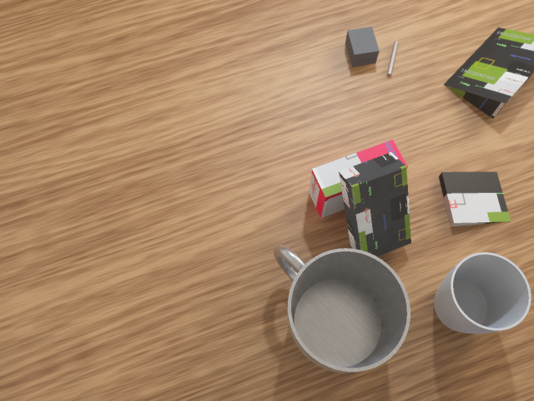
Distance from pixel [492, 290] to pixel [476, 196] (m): 0.102 metres
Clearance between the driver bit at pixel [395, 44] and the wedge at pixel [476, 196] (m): 0.134 metres
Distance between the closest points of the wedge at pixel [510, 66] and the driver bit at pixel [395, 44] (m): 0.060 metres
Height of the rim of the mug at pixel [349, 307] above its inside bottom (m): 0.081 metres
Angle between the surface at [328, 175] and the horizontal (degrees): 0 degrees
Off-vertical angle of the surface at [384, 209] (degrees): 33 degrees
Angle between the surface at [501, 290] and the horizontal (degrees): 84 degrees
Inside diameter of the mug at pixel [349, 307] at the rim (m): 0.091 metres
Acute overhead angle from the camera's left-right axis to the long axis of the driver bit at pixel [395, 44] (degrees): 74 degrees
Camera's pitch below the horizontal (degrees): 68 degrees
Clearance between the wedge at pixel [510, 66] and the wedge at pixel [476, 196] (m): 0.065 metres
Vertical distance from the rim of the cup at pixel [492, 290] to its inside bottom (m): 0.069 metres
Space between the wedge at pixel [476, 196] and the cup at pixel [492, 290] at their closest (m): 0.053 metres
